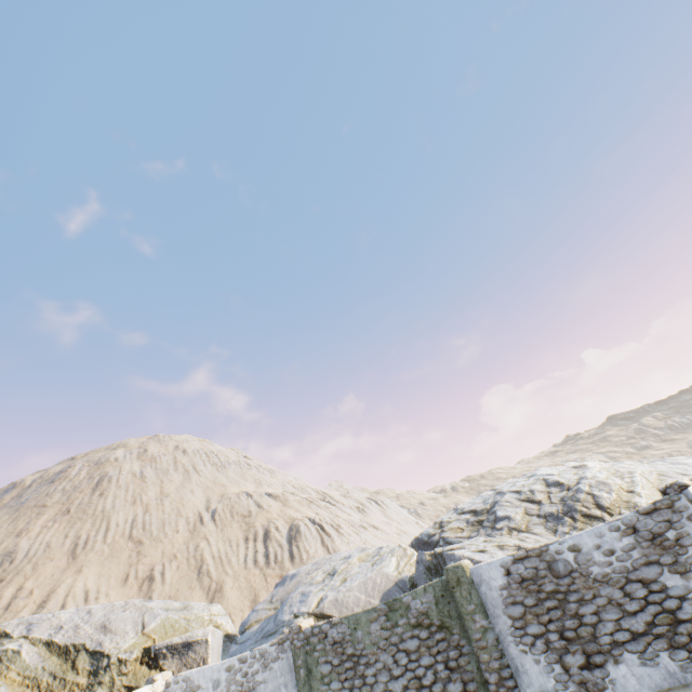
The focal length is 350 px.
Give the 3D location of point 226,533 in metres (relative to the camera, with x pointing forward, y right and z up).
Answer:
(45.28, -15.64, -24.55)

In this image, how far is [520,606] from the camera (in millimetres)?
8906

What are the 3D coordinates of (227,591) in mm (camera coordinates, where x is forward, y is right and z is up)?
(33969, -11624, -24150)

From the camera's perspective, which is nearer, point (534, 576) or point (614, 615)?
point (614, 615)

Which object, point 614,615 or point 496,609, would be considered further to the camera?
point 496,609

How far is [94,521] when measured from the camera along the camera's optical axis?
153 ft

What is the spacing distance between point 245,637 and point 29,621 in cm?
1037

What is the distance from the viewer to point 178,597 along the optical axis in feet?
111

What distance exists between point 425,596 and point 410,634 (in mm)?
1123

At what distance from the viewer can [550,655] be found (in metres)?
8.26

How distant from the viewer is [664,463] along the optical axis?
20406 millimetres

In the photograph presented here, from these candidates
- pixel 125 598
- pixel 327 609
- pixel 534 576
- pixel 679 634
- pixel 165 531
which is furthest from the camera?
pixel 165 531

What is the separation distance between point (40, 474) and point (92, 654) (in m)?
76.2

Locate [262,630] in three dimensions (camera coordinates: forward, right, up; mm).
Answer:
(15250, -3693, -12557)

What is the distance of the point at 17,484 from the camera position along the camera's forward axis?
65000 millimetres

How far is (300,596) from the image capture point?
601 inches

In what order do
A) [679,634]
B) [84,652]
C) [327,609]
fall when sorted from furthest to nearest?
[84,652], [327,609], [679,634]

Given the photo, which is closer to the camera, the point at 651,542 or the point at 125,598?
the point at 651,542

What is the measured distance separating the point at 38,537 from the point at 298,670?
50526mm

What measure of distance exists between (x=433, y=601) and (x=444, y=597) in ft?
1.30

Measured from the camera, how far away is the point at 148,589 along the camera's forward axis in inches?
1375

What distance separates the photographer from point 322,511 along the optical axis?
51.6 meters

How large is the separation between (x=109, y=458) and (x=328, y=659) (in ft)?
236
